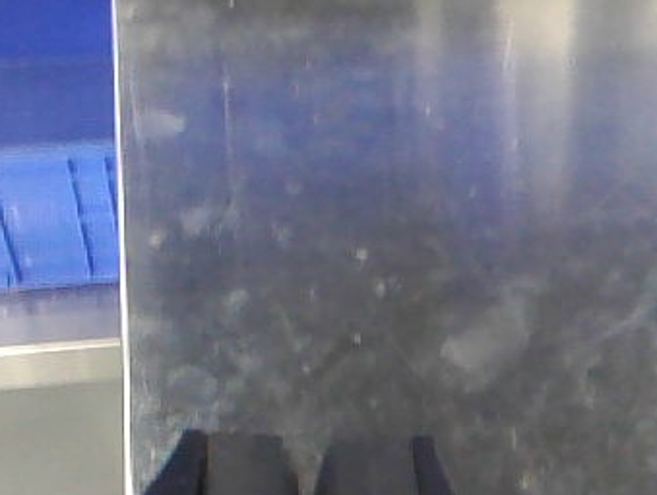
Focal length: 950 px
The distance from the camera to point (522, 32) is 468mm.
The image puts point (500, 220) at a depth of 389mm.
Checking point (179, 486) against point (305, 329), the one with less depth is point (179, 486).
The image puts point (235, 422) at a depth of 321mm.
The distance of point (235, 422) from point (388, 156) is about 143mm.
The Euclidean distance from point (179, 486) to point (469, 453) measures 230mm.
